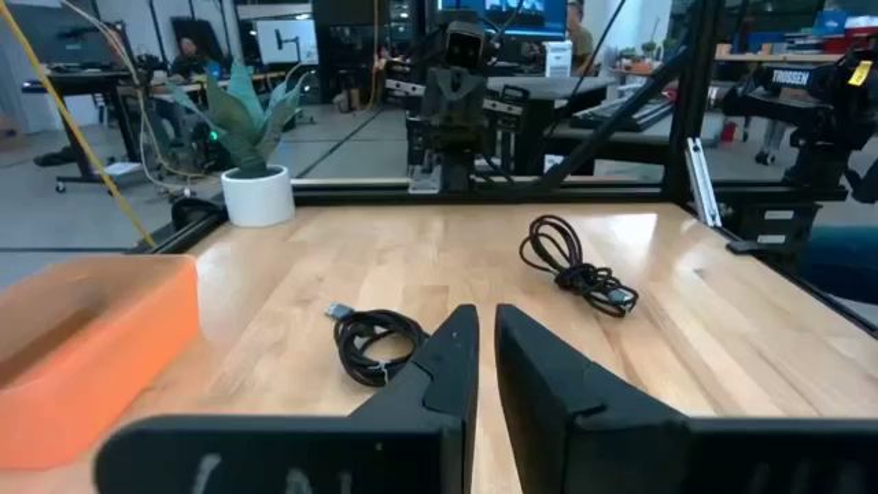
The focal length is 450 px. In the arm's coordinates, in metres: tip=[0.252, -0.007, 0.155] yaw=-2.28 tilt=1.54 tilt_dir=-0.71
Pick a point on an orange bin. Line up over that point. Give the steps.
Orange bin: pixel (77, 368)
Going straight down, the gripper lands: below the picture
Offset right in the picture ≈ -0.239 m
Offset up in the picture ≈ 0.130 m
Picture right, in the arm's axes = (cos(yaw), sin(yaw)) = (cos(-2.28), sin(-2.28)) = (-0.651, -0.759)
Picture up, in the arm's axes = (-sin(yaw), cos(yaw)) = (0.759, -0.651)
Move = offset right · picture right + offset up · picture up = -0.239 · (-0.651, -0.759) + 0.130 · (0.759, -0.651) = (0.254, 0.097) m
New position = tip + move = (0.252, -0.007) + (0.254, 0.097) = (0.506, 0.090) m
Length of the move = √(0.254² + 0.097²) = 0.272 m
Lined up before the move (within 0.02 m)? 0.272 ≥ 0.02, so no
